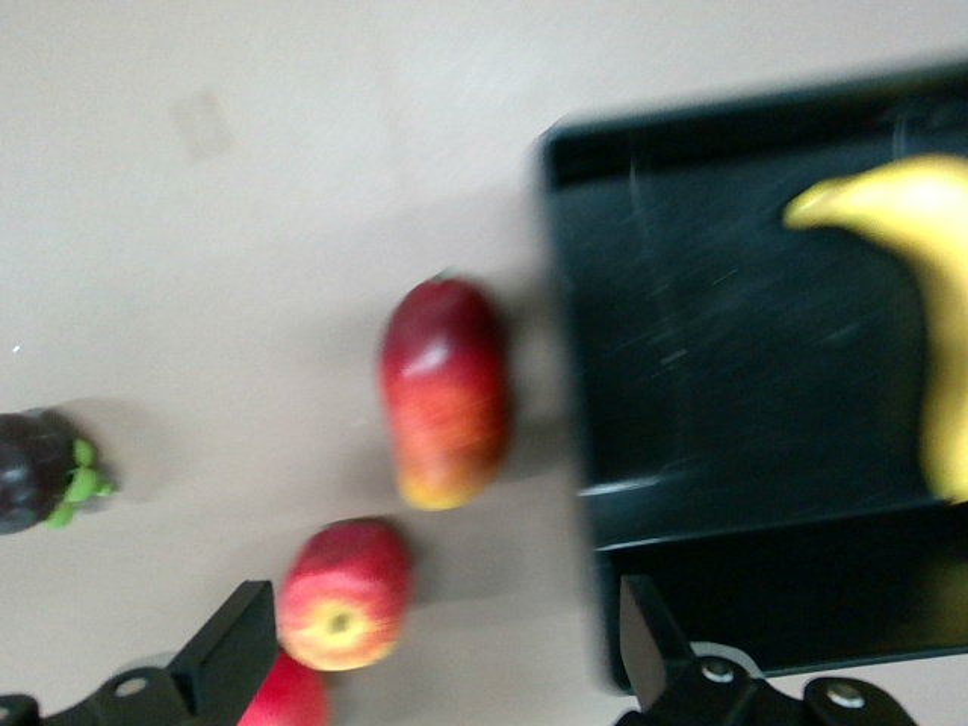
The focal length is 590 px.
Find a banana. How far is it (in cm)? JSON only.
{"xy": [932, 318], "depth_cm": 31.2}
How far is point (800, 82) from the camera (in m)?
0.284
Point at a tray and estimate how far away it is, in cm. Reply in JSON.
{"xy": [713, 378], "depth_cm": 32.2}
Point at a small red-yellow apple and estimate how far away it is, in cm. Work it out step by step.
Position in the image: (344, 595)
Edge pixels: (344, 521), (344, 670)
Size in the image = 670 - 521 = 149 px
True size ≈ 7.8 cm
Depth = focal length · true size / size in the image = 590 · 7.8 / 149 = 30.9 cm
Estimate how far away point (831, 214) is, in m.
0.282
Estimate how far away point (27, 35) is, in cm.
27.8
